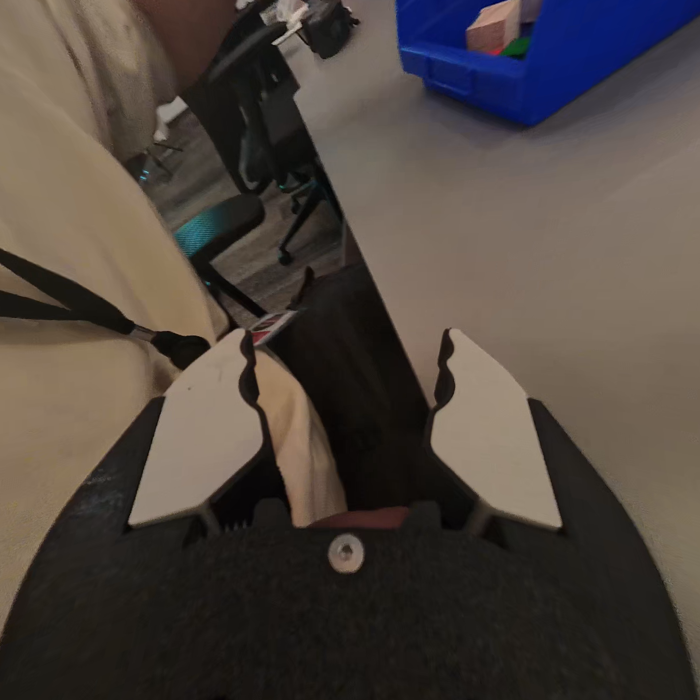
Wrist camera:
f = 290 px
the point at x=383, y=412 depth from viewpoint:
0.28 metres.
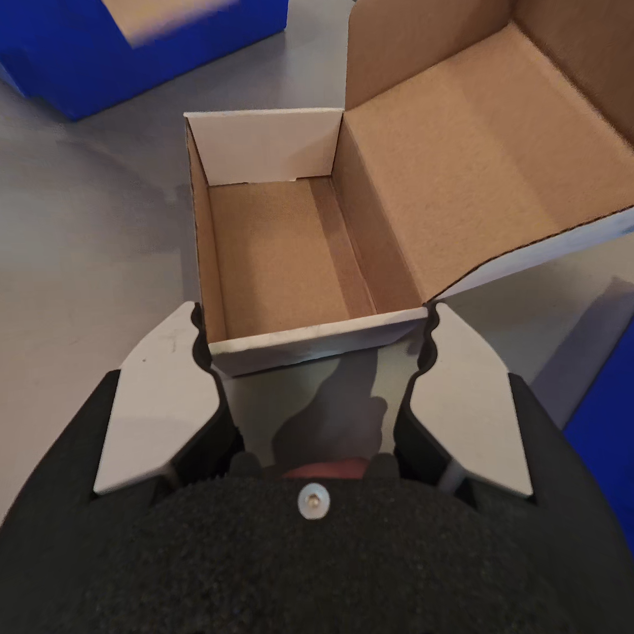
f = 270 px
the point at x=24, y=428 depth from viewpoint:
0.14 metres.
